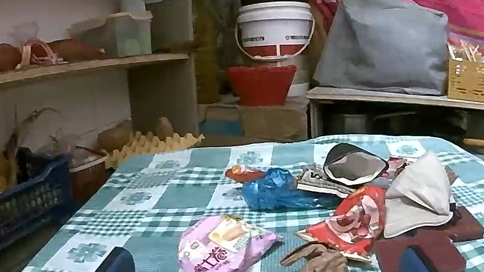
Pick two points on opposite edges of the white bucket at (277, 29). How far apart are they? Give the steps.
True size ≈ 30.2 cm
Edges: (236, 31), (313, 31)
Apparent size = 313 - 236 = 77 px
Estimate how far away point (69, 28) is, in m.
0.72
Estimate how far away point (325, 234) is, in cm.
30.7
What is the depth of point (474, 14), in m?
1.03
